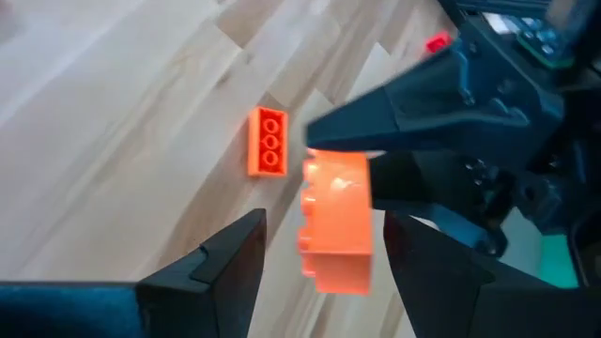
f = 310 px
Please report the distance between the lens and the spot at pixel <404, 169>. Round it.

about 16cm

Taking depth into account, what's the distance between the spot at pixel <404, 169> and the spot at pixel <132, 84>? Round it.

about 23cm

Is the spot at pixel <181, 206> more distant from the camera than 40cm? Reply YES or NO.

NO

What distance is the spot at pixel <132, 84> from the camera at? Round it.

about 26cm

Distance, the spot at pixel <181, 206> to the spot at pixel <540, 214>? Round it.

about 25cm

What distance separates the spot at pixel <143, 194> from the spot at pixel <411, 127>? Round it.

about 22cm

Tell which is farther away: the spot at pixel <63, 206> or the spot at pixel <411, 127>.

the spot at pixel <63, 206>

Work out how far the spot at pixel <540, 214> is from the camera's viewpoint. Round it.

about 13cm

